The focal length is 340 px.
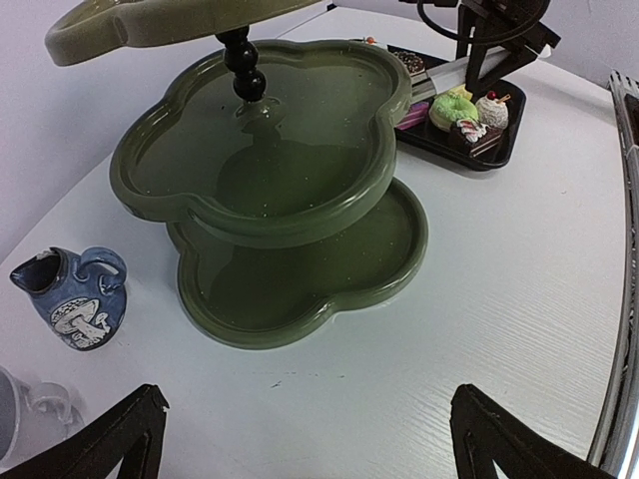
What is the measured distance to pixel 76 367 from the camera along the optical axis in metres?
0.271

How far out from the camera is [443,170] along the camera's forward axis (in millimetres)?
375

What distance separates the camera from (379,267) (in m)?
0.302

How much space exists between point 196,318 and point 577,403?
353 millimetres

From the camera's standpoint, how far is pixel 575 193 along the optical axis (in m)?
0.336

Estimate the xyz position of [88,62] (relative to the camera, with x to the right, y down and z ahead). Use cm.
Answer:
(-32.5, -25.1, 38.0)

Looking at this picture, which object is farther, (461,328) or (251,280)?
(251,280)

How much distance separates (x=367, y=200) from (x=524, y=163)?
1.040 ft

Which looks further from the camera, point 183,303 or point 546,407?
point 183,303

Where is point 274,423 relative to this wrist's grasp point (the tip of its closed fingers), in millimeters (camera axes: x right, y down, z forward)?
(-28, 96, 143)

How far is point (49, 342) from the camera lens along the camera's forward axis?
288 mm

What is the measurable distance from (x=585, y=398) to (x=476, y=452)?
0.814 feet

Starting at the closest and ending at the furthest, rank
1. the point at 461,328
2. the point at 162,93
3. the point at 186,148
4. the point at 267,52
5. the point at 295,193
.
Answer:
the point at 295,193
the point at 186,148
the point at 461,328
the point at 267,52
the point at 162,93

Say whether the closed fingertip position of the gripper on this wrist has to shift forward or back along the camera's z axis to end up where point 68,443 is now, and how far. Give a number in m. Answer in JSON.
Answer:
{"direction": "back", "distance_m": 0.039}

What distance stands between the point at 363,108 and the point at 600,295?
30.6 centimetres

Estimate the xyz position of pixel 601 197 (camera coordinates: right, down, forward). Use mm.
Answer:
(383, -48, 329)

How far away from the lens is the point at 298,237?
0.595 feet

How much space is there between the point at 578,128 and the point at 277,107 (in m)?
0.493

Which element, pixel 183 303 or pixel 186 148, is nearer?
pixel 186 148

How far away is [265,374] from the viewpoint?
261mm

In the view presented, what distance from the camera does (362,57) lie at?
26.4cm

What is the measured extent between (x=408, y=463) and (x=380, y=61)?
1.045 ft

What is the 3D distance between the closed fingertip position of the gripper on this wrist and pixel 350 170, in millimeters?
142

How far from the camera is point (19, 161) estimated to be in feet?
1.162

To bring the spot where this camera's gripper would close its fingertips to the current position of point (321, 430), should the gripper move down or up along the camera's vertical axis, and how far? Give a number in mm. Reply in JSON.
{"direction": "down", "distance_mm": 98}

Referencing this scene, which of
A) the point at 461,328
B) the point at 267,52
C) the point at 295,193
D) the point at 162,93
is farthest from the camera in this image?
the point at 162,93

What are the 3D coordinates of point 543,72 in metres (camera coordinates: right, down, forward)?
(0.469, -0.324, 0.516)
